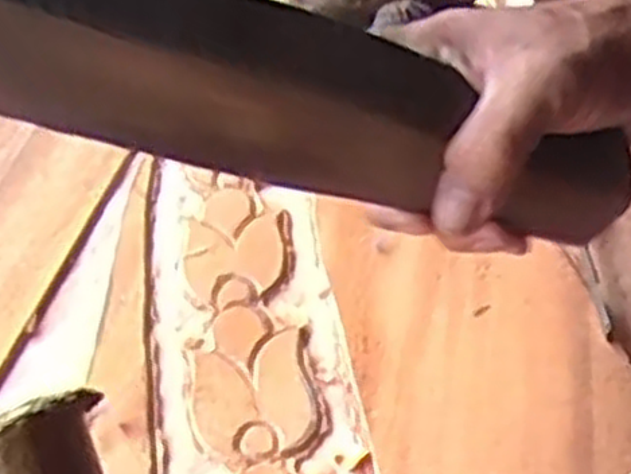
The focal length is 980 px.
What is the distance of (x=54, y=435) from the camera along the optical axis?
27.2cm

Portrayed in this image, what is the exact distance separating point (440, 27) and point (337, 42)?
0.166ft

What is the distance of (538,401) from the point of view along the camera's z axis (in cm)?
42.5

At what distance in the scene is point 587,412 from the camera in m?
0.420

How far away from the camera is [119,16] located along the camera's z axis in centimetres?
31.4

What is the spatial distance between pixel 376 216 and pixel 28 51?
0.493 ft

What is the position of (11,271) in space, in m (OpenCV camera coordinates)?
(-0.154, 0.017, 0.514)

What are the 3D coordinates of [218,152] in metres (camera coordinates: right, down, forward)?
(-0.035, -0.030, 0.359)

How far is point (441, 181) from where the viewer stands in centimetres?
35.8

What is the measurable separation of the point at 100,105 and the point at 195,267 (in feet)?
0.594

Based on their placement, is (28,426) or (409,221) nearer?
(28,426)

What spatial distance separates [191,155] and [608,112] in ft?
0.509

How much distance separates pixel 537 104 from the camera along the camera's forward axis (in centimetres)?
34.5

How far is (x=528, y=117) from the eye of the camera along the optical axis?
0.345m

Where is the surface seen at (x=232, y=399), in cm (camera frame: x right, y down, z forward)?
(-3.7, 7.2, 44.3)

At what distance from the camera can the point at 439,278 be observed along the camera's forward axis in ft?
1.611

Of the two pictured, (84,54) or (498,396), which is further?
(498,396)

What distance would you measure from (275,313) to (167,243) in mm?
79

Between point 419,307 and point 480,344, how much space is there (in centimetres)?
3.8

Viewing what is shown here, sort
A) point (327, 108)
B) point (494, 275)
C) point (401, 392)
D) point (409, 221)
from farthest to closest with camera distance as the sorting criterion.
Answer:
1. point (494, 275)
2. point (401, 392)
3. point (409, 221)
4. point (327, 108)

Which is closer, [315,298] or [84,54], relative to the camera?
[84,54]

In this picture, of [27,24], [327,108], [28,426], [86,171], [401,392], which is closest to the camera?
[28,426]

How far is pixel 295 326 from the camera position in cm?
47.6
